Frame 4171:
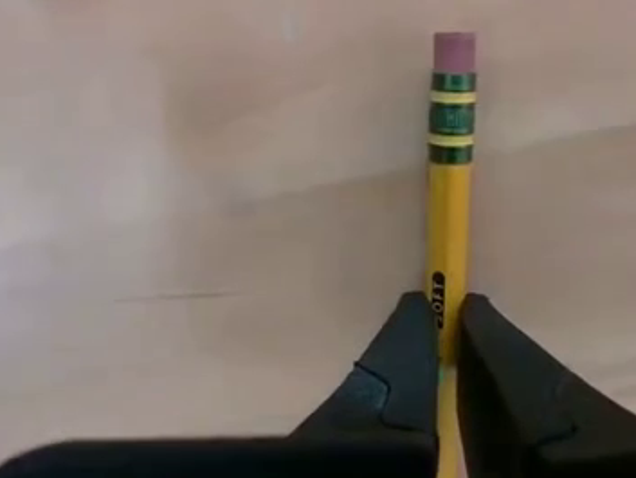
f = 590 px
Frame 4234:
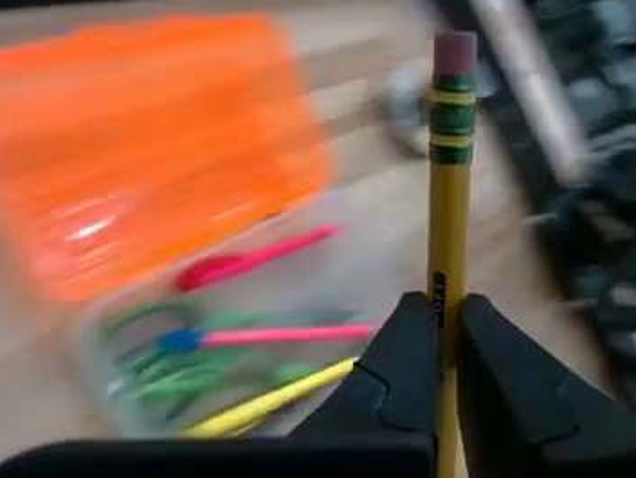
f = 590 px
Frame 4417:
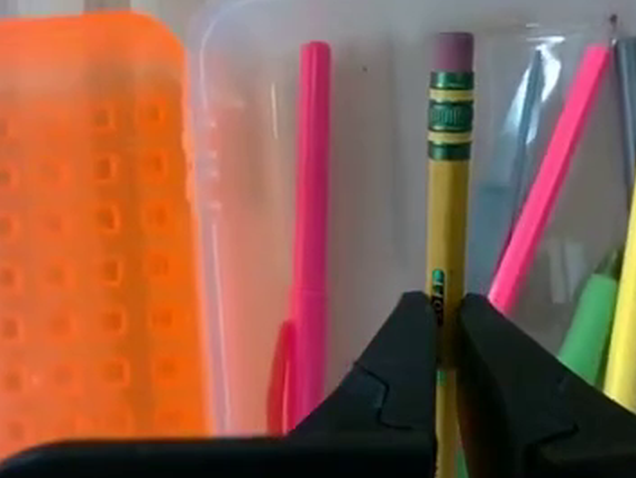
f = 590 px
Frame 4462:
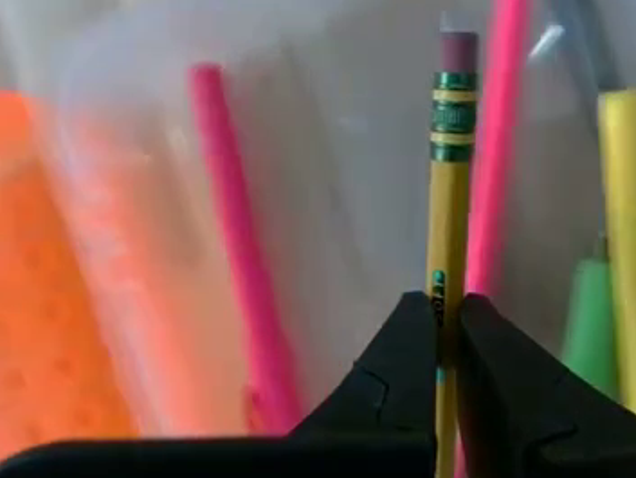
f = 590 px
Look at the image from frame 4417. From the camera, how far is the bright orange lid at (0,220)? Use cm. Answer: 20.6 cm
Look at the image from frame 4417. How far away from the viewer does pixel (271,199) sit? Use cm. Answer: 18.8 cm
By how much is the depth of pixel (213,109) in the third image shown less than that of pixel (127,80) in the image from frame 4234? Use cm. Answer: 21.4 cm
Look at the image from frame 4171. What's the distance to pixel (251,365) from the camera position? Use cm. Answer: 12.2 cm
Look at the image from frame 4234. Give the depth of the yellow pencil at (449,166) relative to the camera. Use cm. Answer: 9.6 cm
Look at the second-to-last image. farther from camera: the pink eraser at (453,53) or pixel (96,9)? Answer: Pixel (96,9)
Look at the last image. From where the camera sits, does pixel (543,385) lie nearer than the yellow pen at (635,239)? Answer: Yes
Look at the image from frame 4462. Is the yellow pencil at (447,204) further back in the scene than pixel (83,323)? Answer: No
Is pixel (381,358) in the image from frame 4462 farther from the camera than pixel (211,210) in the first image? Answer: No
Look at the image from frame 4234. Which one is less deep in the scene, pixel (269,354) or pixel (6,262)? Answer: Pixel (6,262)
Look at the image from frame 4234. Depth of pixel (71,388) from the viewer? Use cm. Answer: 33.8 cm
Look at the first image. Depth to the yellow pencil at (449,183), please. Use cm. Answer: 9.7 cm
